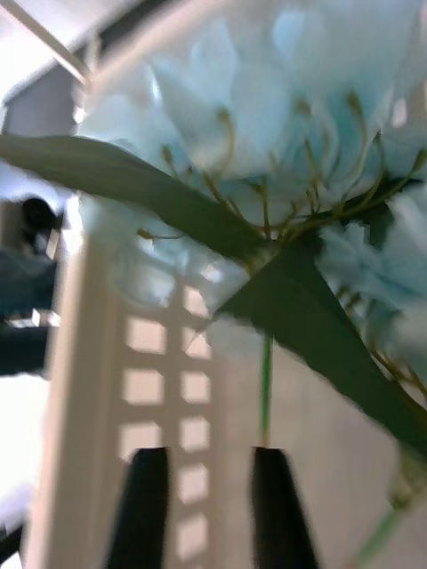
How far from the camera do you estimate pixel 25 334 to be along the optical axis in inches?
31.85

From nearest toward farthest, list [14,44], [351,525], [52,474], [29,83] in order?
[52,474], [351,525], [14,44], [29,83]

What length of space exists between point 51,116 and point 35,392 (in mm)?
1673

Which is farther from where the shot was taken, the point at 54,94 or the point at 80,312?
the point at 54,94

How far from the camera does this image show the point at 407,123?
11.5cm

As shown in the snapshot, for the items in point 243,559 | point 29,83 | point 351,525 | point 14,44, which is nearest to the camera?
point 351,525

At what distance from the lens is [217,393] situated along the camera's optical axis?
0.213 metres

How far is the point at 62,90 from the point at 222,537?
8.506ft

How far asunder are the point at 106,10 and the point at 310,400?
8.023 ft

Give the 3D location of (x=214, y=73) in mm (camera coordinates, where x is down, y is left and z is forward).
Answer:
(-79, -1, 130)

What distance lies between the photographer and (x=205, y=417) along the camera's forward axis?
20.1 cm

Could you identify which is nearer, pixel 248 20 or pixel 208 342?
pixel 248 20

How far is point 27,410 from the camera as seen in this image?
160.6cm

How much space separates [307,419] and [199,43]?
0.611ft

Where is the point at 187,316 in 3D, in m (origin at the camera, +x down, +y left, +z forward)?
(0.019, 0.014, 0.204)

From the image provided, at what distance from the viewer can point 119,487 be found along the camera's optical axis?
151mm

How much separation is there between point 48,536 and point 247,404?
0.115 meters

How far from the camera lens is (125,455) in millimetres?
156

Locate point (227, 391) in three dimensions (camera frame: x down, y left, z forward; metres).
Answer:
(0.065, -0.010, 0.213)

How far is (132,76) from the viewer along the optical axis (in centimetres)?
16.3

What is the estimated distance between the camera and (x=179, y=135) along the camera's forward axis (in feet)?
0.427

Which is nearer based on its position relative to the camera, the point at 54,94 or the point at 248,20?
the point at 248,20

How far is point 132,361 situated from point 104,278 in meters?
0.042
